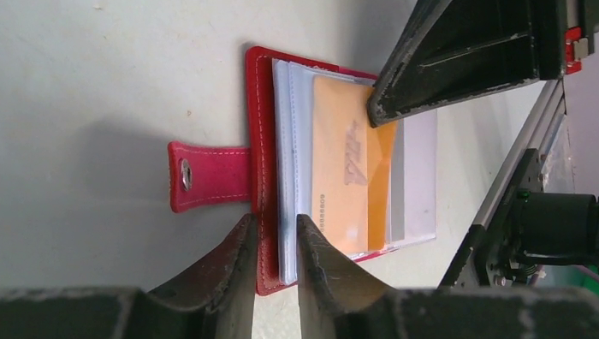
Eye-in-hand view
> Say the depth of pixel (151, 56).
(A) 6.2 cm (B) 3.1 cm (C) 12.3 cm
(C) 12.3 cm
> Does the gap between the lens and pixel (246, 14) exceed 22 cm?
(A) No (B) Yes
(A) No
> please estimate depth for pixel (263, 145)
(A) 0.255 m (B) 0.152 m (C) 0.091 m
(B) 0.152 m
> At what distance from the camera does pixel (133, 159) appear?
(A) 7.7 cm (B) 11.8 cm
(B) 11.8 cm
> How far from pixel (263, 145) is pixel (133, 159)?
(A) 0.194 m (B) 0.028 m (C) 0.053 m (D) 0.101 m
(C) 0.053 m
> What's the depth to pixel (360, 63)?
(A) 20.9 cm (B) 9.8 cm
(A) 20.9 cm
